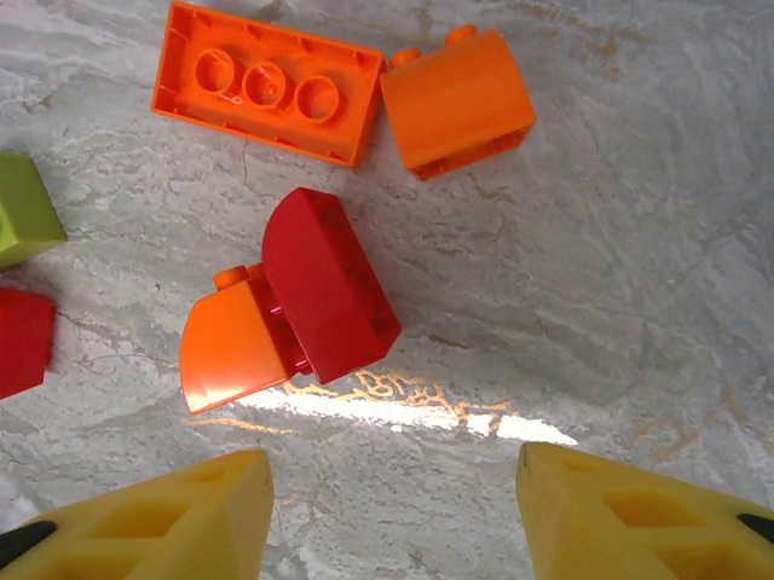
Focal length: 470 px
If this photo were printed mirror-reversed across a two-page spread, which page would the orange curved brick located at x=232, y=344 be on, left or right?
Right.
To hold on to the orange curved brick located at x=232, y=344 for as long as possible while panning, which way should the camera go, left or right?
Left.
